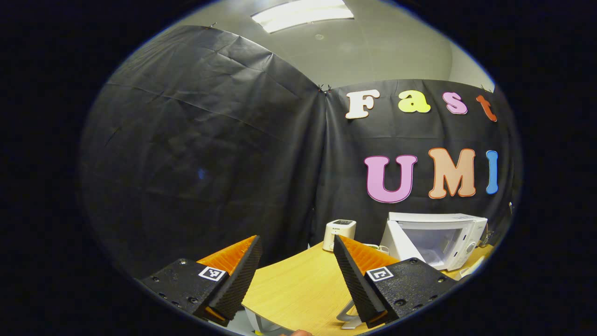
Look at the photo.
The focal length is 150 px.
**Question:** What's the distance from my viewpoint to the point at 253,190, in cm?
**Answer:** Around 60.1 cm

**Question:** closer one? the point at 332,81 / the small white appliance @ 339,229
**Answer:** The small white appliance @ 339,229

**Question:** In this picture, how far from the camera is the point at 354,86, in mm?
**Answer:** Around 1031 mm

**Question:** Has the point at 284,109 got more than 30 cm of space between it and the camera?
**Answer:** Yep

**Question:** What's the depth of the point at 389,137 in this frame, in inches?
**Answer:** Around 30.2 in

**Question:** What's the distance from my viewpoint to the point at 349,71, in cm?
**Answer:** Around 110.0 cm

